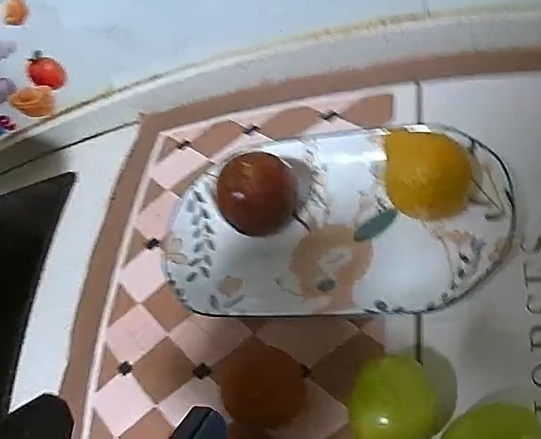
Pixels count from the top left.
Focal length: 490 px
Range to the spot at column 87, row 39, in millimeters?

504 millimeters

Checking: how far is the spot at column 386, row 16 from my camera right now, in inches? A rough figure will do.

17 inches

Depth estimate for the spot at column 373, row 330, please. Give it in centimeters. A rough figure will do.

32 centimeters

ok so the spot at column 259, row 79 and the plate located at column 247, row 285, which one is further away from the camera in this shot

the spot at column 259, row 79

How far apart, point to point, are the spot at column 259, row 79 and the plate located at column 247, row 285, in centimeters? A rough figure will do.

24 centimeters

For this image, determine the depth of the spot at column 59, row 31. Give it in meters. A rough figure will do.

0.49 meters

